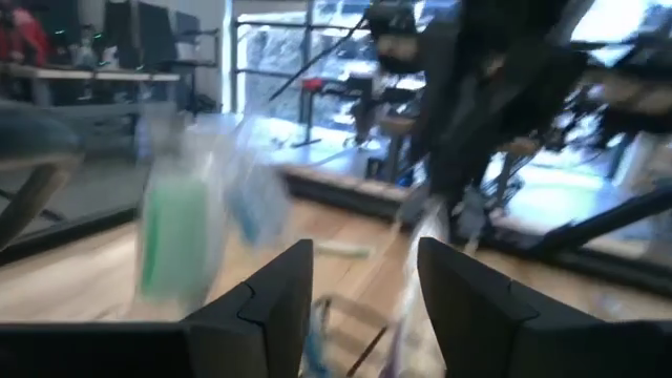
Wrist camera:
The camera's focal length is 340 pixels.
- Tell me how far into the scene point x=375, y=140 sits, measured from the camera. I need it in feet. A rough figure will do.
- Depth: 13 ft.
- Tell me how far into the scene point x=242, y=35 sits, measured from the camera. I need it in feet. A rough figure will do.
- Depth: 15 ft.
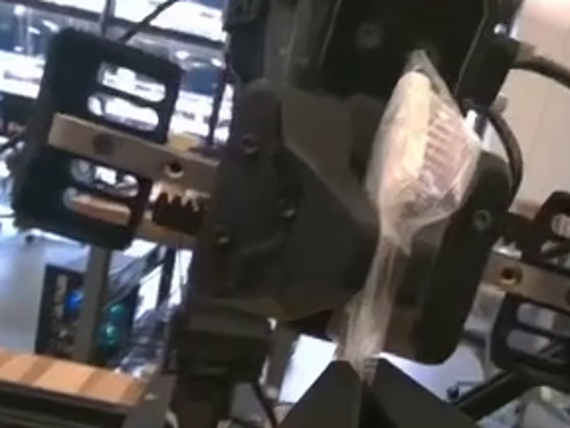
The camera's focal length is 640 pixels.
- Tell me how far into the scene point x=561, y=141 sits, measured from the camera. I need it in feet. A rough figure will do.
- Depth: 13 ft.
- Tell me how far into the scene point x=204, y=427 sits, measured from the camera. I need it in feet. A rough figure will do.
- Depth: 2 ft.
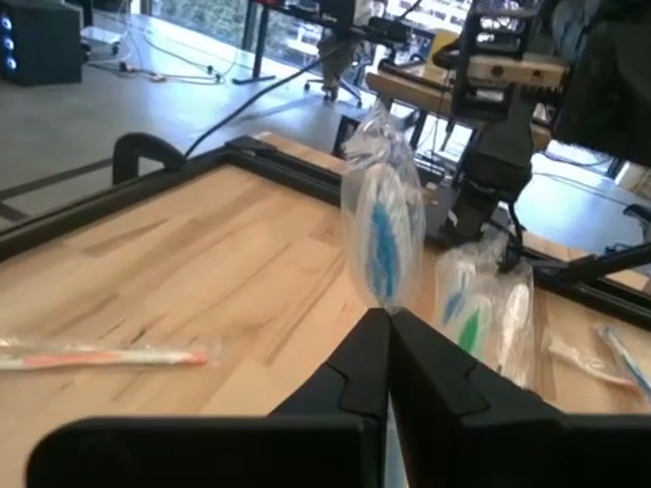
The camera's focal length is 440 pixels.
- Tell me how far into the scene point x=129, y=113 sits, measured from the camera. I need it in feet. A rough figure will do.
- Depth: 10 ft.
